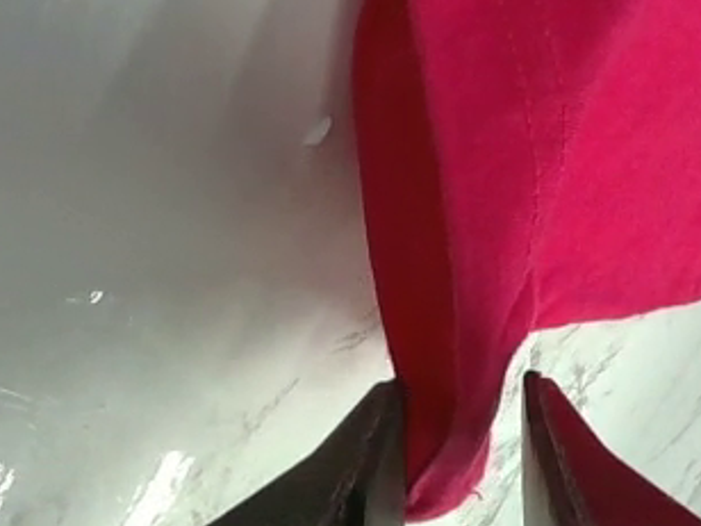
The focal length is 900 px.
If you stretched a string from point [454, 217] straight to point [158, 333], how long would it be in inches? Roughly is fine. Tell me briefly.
Roughly 2 inches in a straight line.

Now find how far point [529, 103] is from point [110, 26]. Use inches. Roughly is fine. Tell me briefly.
roughly 3 inches

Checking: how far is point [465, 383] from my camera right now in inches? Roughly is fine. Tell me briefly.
6 inches from the camera.

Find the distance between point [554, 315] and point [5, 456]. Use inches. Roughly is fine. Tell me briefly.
About 6 inches apart.

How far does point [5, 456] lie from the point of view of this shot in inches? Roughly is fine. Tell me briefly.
5 inches, roughly.

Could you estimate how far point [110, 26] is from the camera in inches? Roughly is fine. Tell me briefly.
The camera is 4 inches from point [110, 26].

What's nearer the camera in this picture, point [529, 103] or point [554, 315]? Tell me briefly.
I'd say point [529, 103].

